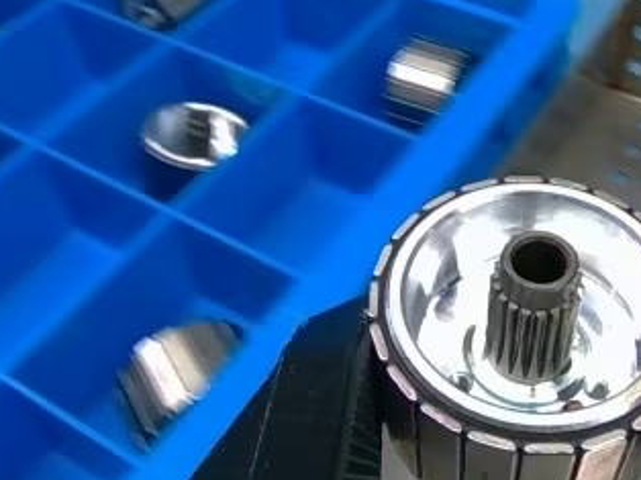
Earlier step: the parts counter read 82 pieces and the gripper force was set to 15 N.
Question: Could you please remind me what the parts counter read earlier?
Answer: 82 pieces

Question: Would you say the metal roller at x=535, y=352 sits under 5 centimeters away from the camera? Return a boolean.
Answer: false

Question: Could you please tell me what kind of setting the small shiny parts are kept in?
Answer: A blue tray with compartments

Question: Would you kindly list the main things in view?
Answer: Blue divided tray, shiny metal parts, black gripper part, splined shaft

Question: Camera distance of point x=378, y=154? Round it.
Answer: approx. 25 centimeters

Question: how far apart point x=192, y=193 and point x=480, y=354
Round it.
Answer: approx. 16 centimeters

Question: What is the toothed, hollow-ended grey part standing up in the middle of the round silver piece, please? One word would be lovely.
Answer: Shaft

